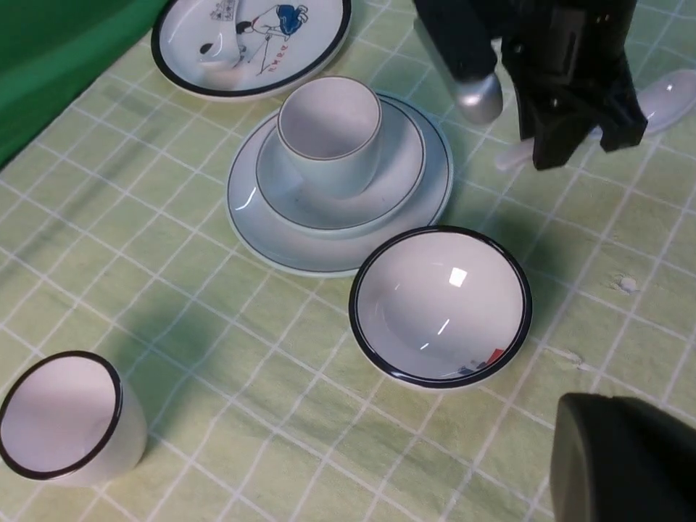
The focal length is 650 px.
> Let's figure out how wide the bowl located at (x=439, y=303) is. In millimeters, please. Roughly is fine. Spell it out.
One hundred thirteen millimetres.
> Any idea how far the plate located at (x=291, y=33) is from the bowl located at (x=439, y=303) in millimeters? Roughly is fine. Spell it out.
Three hundred twenty-three millimetres.
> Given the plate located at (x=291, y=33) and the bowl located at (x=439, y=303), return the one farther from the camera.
The plate.
